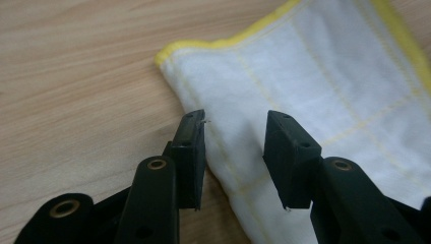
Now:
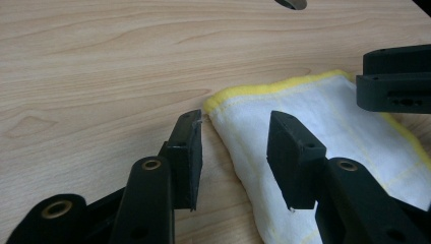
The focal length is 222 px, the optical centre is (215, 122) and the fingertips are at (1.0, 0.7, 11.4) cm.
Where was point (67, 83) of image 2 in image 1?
[15, 57]
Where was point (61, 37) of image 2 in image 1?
[10, 15]
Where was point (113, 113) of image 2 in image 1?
[61, 80]
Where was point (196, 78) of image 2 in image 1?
[149, 40]
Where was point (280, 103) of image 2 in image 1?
[236, 53]
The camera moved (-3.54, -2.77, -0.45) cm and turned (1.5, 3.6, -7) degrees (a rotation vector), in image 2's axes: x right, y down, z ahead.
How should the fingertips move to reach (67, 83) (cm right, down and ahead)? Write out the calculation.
In image 1: (15, 57)
Lens distortion: small
Without the rotation = (15, 57) rotated by (-1.5, -3.6, 7) degrees = (0, 34)
Disparity in x = 0 - 67 = -67 px
Pixels from centre = 0 - 215 = -215 px
Depth = (focal length · move right - pixels from centre · move ahead) / disparity = (222 · (-3.54) - (-215) · (-0.45)) / (-67) = (-785.88 - 96.75) / (-67) = -882.63 / (-67) = 13.2 cm
Right of the camera = (x - centre x) · depth / focal length = (67 - 215) · 13.2 / 222 = -8.8 cm
Down from the camera = (y - centre y) · depth / focal length = (83 - 122) · 13.2 / 222 = -2.3 cm
Offset = (right, down, depth) - fingertips = (-8.8, -2.3, 13.2) - (1.0, 0.7, 11.4) = (-9.8, -3.0, 1.8) cm
If I closed now, would that point be between the fingertips? no
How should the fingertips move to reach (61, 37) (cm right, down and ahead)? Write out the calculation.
In image 1: (10, 15)
Lens distortion: small
Without the rotation = (10, 15) rotated by (-1.5, -3.6, 7) degrees = (1, -10)
Disparity in x = 1 - 61 = -60 px
Pixels from centre = 1 - 215 = -214 px
Depth = (focal length · move right - pixels from centre · move ahead) / disparity = (222 · (-3.54) - (-214) · (-0.45)) / (-60) = (-785.88 - 96.3) / (-60) = -882.18 / (-60) = 14.7 cm
Right of the camera ≈ -10.4 cm
Down from the camera ≈ -5.7 cm
Offset = (right, down, depth) - fingertips = (-10.4, -5.7, 14.7) - (1.0, 0.7, 11.4) = (-11.4, -6.4, 3.3) cm
If I closed now, would that point be between the fingertips? no
